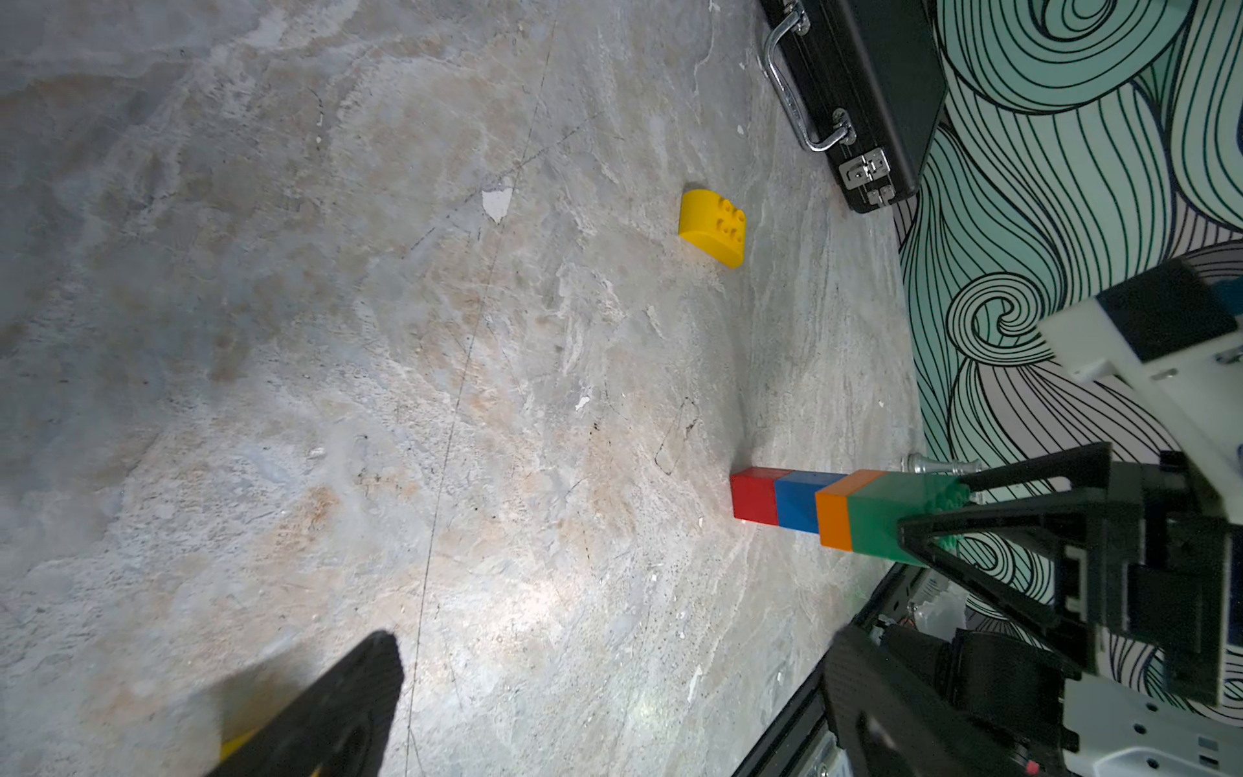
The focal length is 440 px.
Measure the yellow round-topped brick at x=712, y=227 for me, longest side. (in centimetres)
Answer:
5.7
